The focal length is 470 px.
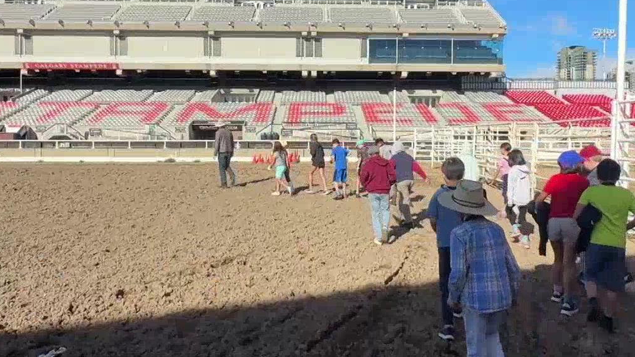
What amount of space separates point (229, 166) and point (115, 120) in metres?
18.7

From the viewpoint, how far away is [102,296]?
4.55m

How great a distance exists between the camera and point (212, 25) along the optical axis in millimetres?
32549

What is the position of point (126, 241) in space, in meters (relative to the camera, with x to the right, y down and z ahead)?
(-2.55, 0.83, 6.66)

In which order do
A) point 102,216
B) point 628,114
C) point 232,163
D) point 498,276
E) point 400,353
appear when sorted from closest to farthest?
point 498,276, point 400,353, point 628,114, point 102,216, point 232,163

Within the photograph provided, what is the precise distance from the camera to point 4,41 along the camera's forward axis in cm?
3292

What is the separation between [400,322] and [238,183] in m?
9.87

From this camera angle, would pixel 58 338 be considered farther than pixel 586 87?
No

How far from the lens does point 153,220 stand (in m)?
8.14

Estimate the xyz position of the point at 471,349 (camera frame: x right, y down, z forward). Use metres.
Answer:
(0.88, 0.96, 2.68)

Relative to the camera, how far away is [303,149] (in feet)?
75.7

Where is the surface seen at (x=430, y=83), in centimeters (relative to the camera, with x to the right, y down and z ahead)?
(862, -727, 3484)

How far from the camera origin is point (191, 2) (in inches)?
1395

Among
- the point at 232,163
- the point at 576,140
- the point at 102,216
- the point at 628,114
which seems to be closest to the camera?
the point at 628,114

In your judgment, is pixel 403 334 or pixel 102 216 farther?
pixel 102 216

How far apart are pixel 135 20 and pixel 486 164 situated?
92.4ft

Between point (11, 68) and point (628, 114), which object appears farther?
point (11, 68)

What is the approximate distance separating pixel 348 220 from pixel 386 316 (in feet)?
13.6

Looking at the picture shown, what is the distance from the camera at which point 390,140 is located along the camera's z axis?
22694 millimetres

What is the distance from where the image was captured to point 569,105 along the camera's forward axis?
31.9 metres

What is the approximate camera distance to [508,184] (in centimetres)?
648

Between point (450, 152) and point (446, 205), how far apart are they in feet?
46.4

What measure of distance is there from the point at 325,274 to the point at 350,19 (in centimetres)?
3061
